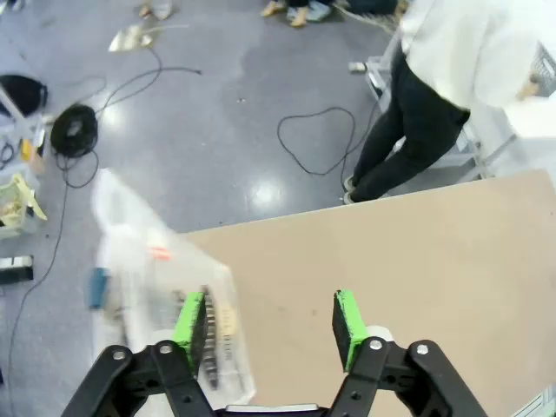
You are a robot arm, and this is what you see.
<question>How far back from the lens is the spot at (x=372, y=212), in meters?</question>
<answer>Roughly 0.6m.</answer>
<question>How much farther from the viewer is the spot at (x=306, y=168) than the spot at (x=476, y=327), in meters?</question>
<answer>1.1m behind.</answer>
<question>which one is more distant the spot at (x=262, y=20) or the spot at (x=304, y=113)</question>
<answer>The spot at (x=262, y=20) lies farther out.</answer>
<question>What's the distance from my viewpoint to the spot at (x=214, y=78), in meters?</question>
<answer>1.8m.</answer>
